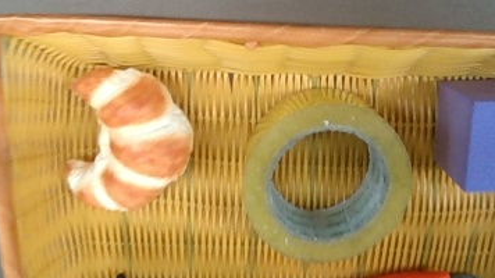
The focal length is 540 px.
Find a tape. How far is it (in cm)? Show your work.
Pixel: (337, 232)
Endpoints: (244, 175), (410, 175)
Apparent size = 410 − 244 = 166 px
Real size ≈ 10.9 cm
Distance from the camera = focal length × real size ÷ apparent size = 540 × 10.9 ÷ 166 = 35.5 cm
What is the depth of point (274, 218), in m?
0.358
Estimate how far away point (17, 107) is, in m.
0.341
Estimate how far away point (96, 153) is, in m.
0.391
